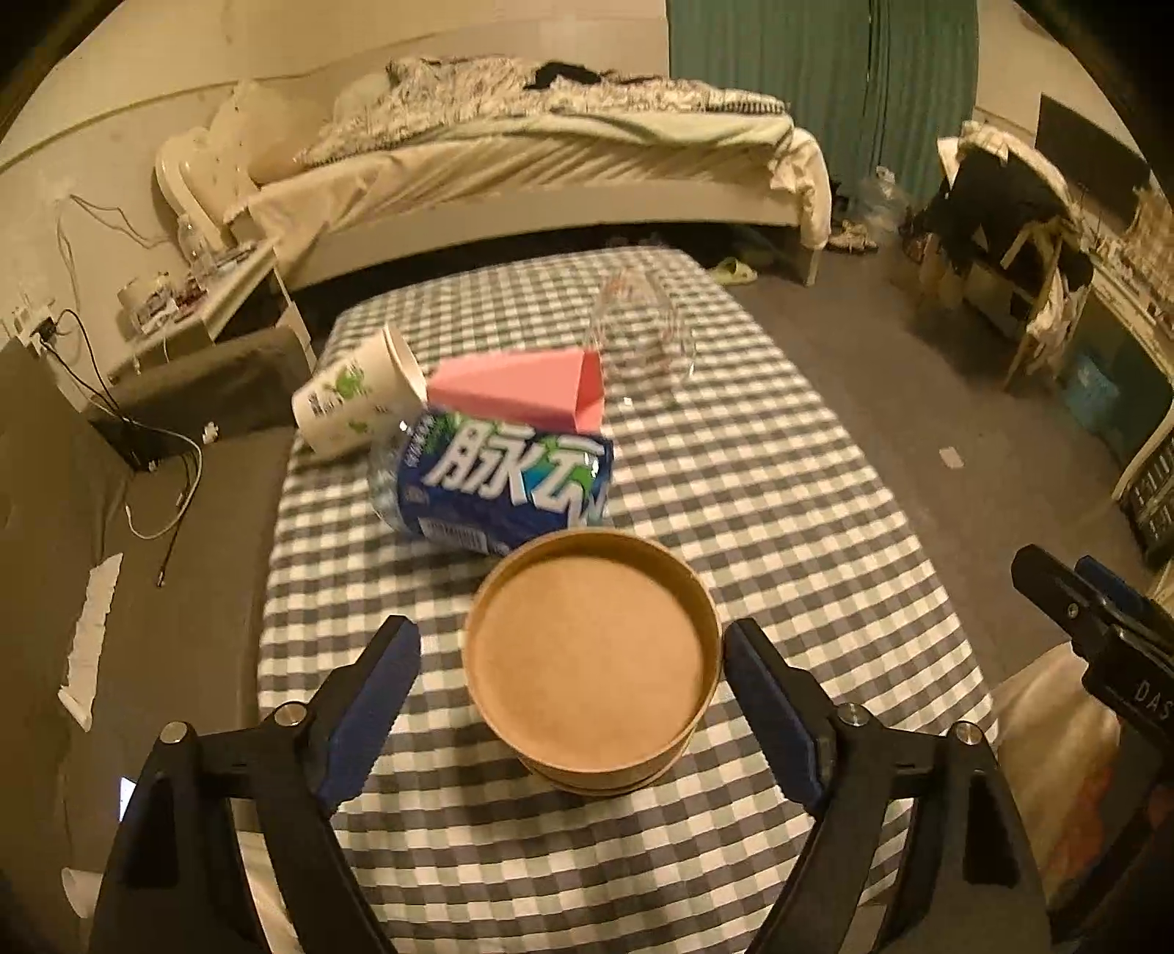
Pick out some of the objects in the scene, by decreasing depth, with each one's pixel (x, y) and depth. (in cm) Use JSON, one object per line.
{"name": "clear plastic cup", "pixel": [645, 345], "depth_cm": 33.5}
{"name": "white paper cup", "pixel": [341, 409], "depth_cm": 24.6}
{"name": "pink paper box", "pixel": [563, 390], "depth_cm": 22.1}
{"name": "blue labeled plastic bottle", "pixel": [457, 479], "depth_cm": 18.8}
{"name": "round brown cardboard bowl", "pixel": [594, 654], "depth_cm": 12.5}

